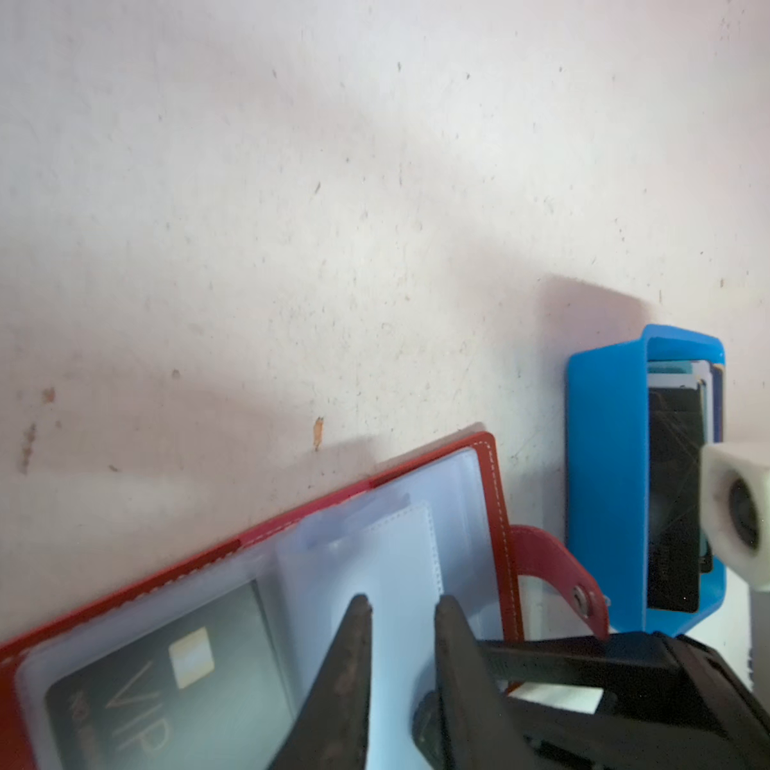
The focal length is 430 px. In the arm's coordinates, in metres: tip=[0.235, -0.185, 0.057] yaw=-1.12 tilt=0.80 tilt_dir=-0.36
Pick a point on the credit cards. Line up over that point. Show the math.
Credit cards: at (674, 499)
Going straight down, the gripper lands at: (315, 569)
Offset right in the picture ≈ 0.156 m
Offset up in the picture ≈ 0.006 m
Picture right, in the arm's axes = (cos(yaw), sin(yaw)) = (cos(-1.12), sin(-1.12)) = (0.436, -0.900)
Picture up, in the arm's axes = (-sin(yaw), cos(yaw)) = (0.900, 0.436)
Move = offset right × picture right + offset up × picture up = 0.156 × (0.436, -0.900) + 0.006 × (0.900, 0.436) = (0.073, -0.138) m
Goal = tip + move = (0.235, -0.185) + (0.073, -0.138) = (0.308, -0.323) m
Distance to move = √(0.073² + (-0.138)²) = 0.156 m
Lined up before moving (within 0.02 m)? 0.156 ≥ 0.02, so no
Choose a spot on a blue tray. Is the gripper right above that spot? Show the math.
Blue tray: at (604, 467)
Going straight down, the gripper lands at: (315, 569)
Offset right in the picture ≈ 0.126 m
Offset up in the picture ≈ 0.019 m
Picture right, in the arm's axes = (cos(yaw), sin(yaw)) = (cos(-1.12), sin(-1.12)) = (0.436, -0.900)
Picture up, in the arm's axes = (-sin(yaw), cos(yaw)) = (0.900, 0.436)
Move = offset right × picture right + offset up × picture up = 0.126 × (0.436, -0.900) + 0.019 × (0.900, 0.436) = (0.072, -0.105) m
Goal = tip + move = (0.235, -0.185) + (0.072, -0.105) = (0.307, -0.290) m
Distance to move = √(0.072² + (-0.105)²) = 0.127 m
Lined up (within 0.02 m)? 0.127 ≥ 0.02, so no
